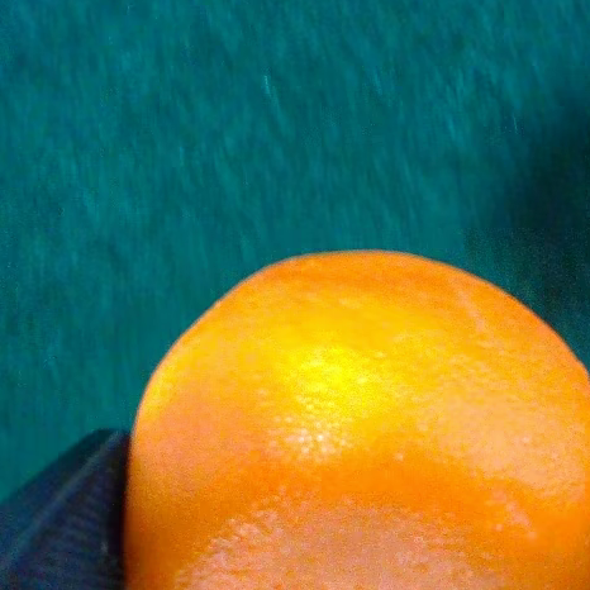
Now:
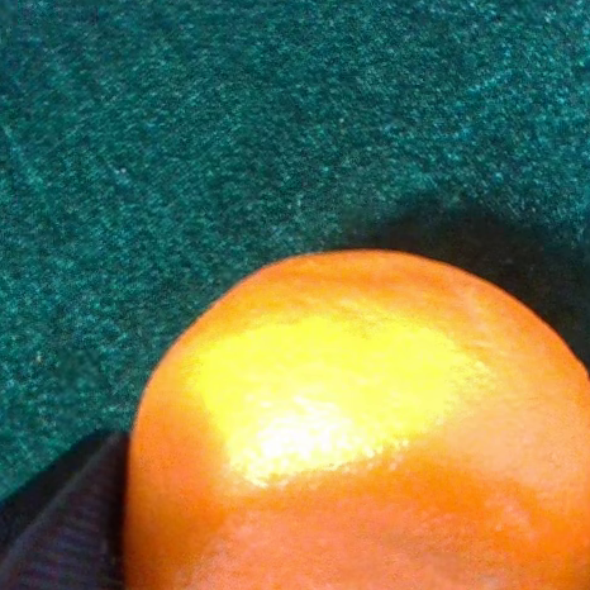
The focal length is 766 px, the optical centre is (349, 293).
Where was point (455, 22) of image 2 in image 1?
out of view
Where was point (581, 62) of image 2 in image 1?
out of view
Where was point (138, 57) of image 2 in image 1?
out of view
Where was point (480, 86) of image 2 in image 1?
out of view
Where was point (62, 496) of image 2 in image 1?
on the gripper
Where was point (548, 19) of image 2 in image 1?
out of view
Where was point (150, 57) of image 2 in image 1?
out of view
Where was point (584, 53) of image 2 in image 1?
out of view
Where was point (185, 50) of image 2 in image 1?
out of view
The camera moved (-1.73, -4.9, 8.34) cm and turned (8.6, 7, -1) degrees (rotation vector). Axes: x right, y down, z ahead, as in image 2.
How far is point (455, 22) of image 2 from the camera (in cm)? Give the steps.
In image 1: out of view, so can't triangulate
Depth ≈ 14.2 cm
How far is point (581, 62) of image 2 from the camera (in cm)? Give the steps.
In image 1: out of view, so can't triangulate
Depth ≈ 14.0 cm
